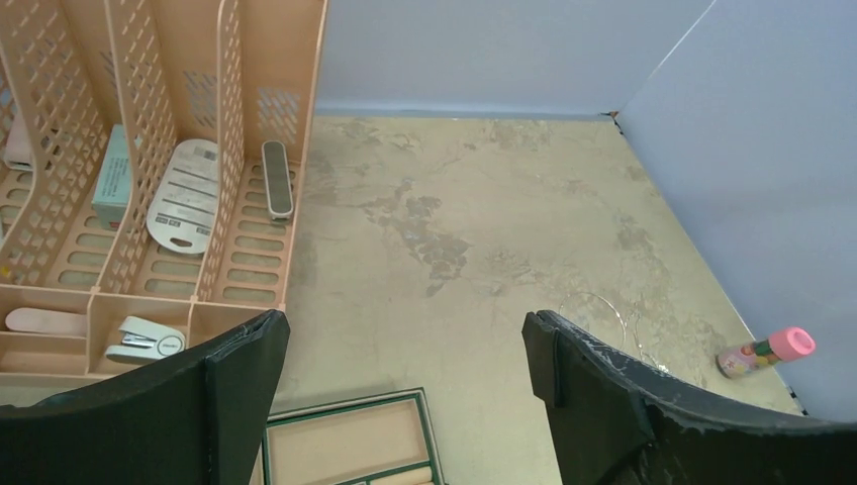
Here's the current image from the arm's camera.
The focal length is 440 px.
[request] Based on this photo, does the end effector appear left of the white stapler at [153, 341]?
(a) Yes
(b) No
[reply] (b) No
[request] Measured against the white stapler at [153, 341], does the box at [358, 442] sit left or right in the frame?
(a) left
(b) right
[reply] (b) right
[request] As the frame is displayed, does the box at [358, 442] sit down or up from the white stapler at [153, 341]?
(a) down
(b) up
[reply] (a) down
